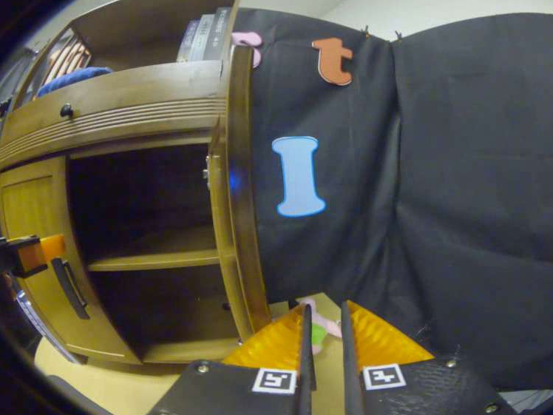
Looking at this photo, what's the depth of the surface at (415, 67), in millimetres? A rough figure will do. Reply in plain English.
Depth: 746 mm.
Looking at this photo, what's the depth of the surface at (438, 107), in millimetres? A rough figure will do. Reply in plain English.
Depth: 693 mm.
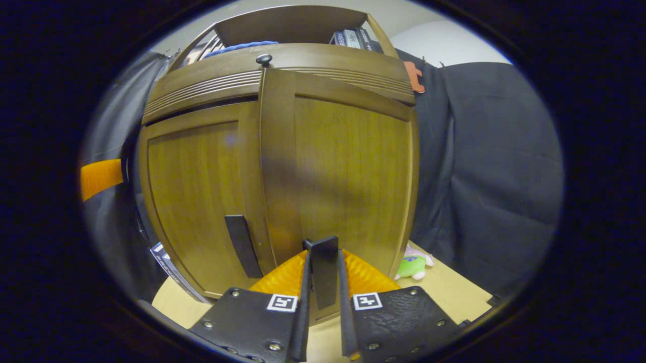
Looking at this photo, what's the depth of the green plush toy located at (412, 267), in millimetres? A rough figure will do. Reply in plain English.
Depth: 444 mm.
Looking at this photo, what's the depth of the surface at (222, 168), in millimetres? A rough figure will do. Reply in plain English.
Depth: 192 mm.
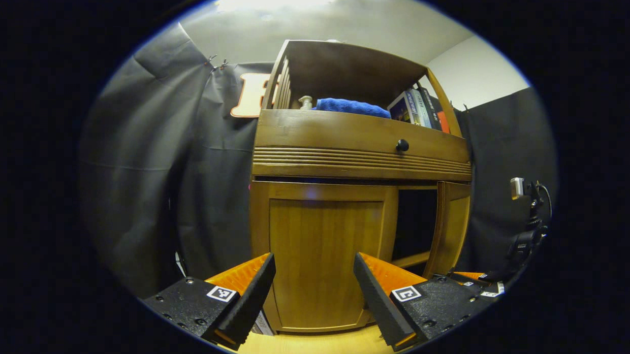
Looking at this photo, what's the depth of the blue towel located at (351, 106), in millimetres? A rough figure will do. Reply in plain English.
Depth: 324 mm.
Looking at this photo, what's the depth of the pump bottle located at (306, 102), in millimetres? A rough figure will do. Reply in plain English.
Depth: 532 mm.
